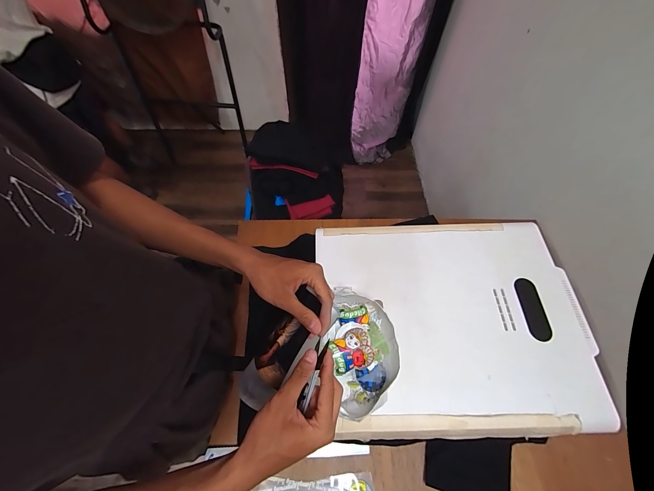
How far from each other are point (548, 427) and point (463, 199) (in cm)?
150.2

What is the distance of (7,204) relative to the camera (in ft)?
0.610

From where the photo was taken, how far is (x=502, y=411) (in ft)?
1.534

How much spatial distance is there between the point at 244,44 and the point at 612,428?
210.2 cm

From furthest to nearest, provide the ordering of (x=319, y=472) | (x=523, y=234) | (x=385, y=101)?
(x=385, y=101), (x=523, y=234), (x=319, y=472)

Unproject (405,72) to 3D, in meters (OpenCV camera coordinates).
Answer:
(0.498, -1.097, 1.775)

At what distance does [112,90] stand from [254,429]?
7.648 feet

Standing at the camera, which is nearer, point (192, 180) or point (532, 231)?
point (532, 231)

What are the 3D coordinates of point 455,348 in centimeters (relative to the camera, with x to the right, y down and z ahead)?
(24.1, 19.3, 52.4)

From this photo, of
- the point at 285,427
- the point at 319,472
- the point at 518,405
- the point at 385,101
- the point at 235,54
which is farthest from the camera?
the point at 385,101

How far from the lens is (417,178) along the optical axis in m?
1.970

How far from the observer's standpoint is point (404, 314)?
0.555 meters

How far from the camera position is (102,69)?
1634 mm

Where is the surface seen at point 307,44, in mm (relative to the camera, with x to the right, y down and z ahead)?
(-108, -1117, 1557)

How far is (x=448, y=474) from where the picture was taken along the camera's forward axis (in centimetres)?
56.5

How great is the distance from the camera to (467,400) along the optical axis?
18.85 inches

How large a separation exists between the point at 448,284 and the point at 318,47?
1.570 metres

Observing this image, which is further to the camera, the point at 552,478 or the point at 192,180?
the point at 192,180

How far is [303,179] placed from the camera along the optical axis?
3.367ft

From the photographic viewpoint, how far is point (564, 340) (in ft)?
1.706

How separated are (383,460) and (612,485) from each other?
0.461m

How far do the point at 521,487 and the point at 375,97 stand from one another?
201.7cm

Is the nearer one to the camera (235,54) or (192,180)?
(235,54)
